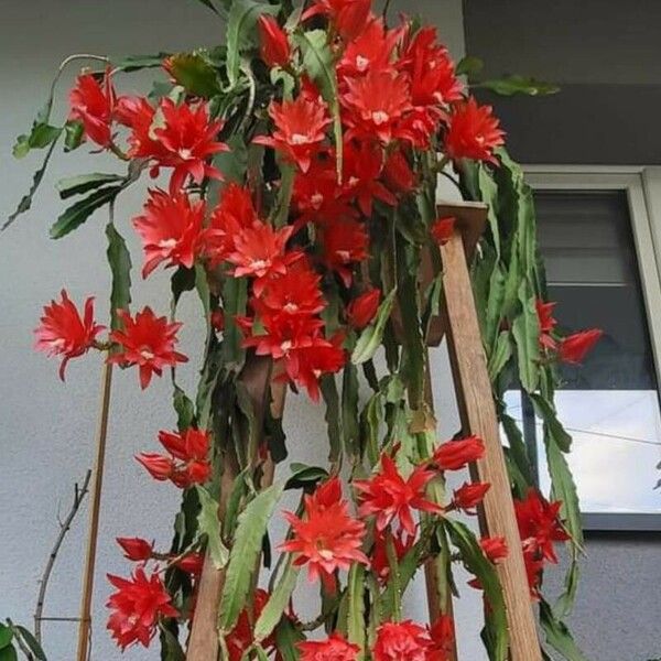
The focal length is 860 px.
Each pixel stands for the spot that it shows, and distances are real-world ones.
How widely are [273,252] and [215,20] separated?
1.04 metres

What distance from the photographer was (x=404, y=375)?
2.81 feet

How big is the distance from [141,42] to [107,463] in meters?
0.80

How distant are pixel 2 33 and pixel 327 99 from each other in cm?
109

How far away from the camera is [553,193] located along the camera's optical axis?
1987 millimetres

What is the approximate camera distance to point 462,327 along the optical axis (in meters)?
0.94

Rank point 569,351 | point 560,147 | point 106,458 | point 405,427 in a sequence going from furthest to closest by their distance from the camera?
1. point 560,147
2. point 106,458
3. point 569,351
4. point 405,427

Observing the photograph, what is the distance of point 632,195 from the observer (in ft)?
6.46

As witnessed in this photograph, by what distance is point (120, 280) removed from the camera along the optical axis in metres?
0.93

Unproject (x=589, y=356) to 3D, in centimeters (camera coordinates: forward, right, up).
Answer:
(184, 55, -6)

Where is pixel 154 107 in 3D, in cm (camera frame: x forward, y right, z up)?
(90, -18, 23)

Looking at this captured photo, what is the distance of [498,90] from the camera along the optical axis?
3.57 feet

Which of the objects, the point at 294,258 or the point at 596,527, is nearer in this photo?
the point at 294,258

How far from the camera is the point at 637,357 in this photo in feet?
5.98

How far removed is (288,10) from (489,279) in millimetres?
387

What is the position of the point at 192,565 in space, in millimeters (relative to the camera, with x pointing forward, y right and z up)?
(821, -132, -224)

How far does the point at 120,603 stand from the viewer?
2.59 ft

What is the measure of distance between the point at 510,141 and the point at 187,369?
0.97 m

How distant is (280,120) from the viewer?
80 centimetres

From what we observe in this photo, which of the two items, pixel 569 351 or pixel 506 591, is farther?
pixel 569 351

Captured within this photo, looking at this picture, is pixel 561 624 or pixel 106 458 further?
pixel 106 458

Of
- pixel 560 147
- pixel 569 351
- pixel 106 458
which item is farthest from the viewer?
pixel 560 147

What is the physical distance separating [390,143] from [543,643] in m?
0.81
